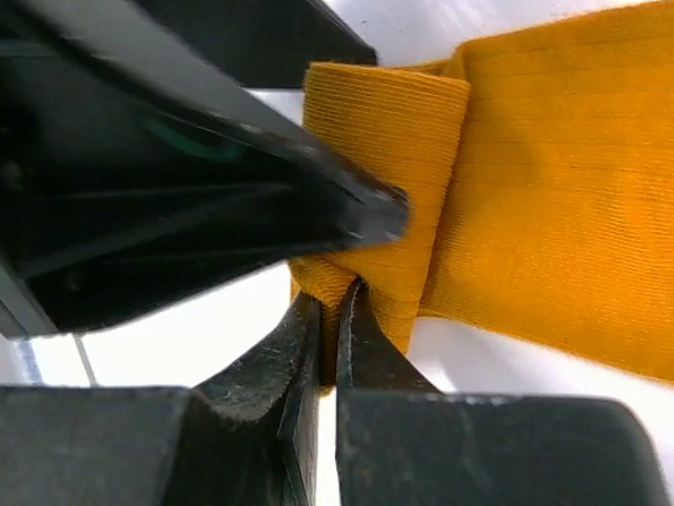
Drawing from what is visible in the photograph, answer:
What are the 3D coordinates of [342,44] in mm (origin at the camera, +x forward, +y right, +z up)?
(150, 2, 62)

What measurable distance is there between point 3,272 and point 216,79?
49 mm

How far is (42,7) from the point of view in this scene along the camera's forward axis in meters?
0.063

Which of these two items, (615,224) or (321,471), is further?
(615,224)

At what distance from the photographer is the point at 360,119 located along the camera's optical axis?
124mm

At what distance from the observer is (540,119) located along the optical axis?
0.410 feet

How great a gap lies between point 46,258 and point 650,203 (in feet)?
0.402

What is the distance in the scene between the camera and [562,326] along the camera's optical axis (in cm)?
12.8

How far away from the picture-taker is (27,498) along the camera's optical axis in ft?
0.102

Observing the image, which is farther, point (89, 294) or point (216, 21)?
point (216, 21)

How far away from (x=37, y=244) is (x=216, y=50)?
81mm

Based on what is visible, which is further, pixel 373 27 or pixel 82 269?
pixel 373 27

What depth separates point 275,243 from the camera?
11.8 cm

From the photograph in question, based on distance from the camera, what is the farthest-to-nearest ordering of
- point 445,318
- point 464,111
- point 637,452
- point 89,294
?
point 445,318
point 464,111
point 89,294
point 637,452

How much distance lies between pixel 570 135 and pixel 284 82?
8.5 cm

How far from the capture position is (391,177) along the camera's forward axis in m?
0.128

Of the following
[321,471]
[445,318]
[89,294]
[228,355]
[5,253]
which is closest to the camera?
[321,471]

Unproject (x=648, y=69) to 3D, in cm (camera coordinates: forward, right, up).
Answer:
(10.8, 6.8, 4.0)

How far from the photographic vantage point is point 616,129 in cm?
11.4

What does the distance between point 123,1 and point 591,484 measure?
3.30 inches

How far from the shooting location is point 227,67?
0.153 meters

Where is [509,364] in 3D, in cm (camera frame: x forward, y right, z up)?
(14.5, 4.8, -3.1)

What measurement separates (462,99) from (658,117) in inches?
1.74
